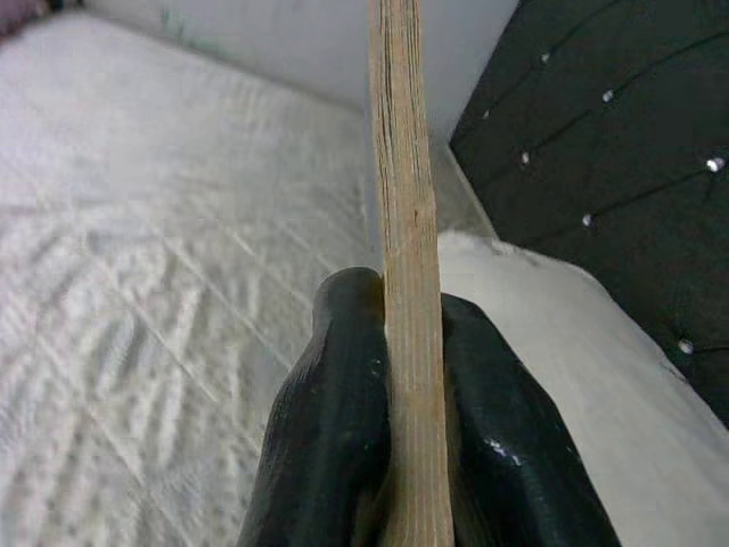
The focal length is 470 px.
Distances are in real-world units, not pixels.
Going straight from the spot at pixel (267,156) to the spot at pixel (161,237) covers 0.361 metres.
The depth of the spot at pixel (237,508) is 0.412 metres.
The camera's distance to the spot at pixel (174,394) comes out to 0.473 metres.
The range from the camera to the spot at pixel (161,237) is 0.642 metres.
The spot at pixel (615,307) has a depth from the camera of 0.635 metres.
